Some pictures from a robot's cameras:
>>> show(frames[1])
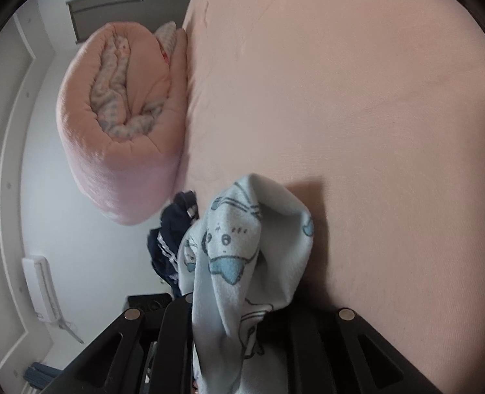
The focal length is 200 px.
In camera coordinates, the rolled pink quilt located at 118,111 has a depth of 388 mm.
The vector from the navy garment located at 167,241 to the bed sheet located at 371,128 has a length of 284 mm.
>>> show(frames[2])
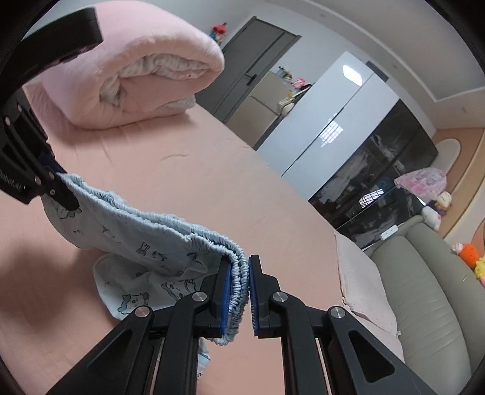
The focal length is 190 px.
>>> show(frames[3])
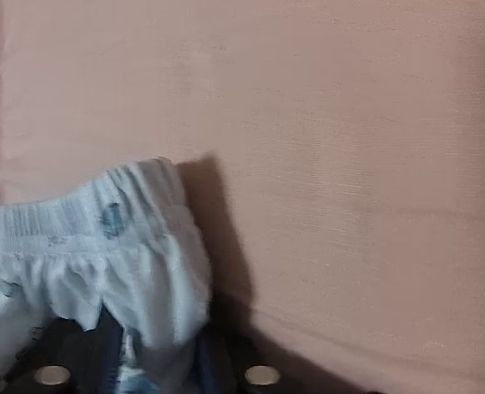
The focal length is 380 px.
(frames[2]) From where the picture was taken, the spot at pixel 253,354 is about 258 mm away.
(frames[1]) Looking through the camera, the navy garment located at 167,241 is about 275 mm away.
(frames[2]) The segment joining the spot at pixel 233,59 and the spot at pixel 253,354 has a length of 3165 mm.
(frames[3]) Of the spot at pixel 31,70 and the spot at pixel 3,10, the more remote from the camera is the spot at pixel 3,10.
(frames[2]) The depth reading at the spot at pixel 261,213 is 638 mm.
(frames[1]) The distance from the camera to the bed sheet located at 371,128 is 49 mm.
